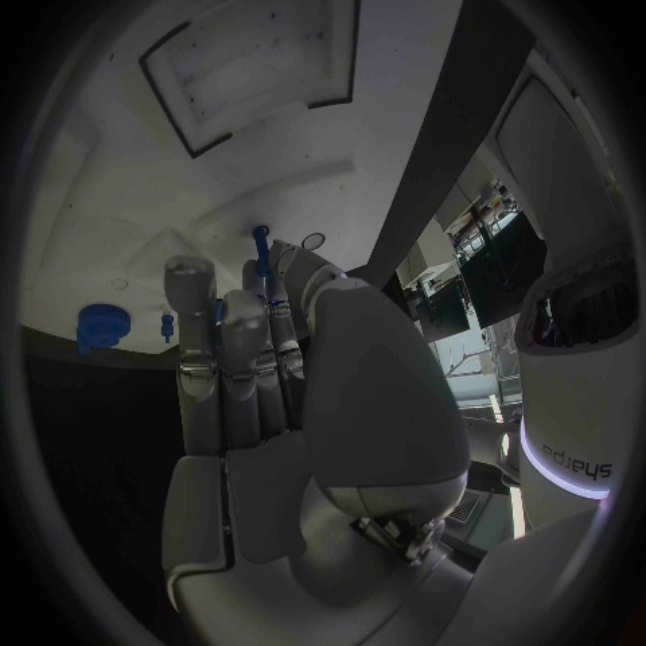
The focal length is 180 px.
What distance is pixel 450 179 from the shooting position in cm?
14.3

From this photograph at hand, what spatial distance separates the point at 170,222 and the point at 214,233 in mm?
31

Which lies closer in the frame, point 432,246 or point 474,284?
point 474,284

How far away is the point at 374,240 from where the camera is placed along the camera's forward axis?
0.213 metres

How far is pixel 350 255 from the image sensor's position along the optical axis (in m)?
0.221

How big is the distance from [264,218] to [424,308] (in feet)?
6.080

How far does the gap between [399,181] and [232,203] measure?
134mm

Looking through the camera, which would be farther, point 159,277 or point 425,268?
point 425,268

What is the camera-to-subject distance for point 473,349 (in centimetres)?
246.0

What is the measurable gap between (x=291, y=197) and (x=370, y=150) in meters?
0.059

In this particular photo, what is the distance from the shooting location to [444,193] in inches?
6.39

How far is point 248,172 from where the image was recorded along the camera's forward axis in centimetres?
8.5

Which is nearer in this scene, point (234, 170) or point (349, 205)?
point (234, 170)

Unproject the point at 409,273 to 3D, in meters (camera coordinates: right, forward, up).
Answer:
(0.809, 1.500, 0.336)

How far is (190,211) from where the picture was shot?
0.285 ft

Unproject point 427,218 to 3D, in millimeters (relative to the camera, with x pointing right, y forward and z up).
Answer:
(146, 207, 111)

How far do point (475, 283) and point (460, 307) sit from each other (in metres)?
0.396

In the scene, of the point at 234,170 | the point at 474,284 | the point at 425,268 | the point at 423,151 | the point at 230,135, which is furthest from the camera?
the point at 425,268

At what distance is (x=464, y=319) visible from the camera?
1.190 meters

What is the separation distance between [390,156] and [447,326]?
167.8 centimetres

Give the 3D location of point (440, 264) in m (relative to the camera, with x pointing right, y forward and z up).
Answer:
(1.043, 1.338, 0.387)

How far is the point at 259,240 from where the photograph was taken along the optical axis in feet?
0.389

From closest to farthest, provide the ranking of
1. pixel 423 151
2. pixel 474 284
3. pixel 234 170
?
1. pixel 234 170
2. pixel 423 151
3. pixel 474 284
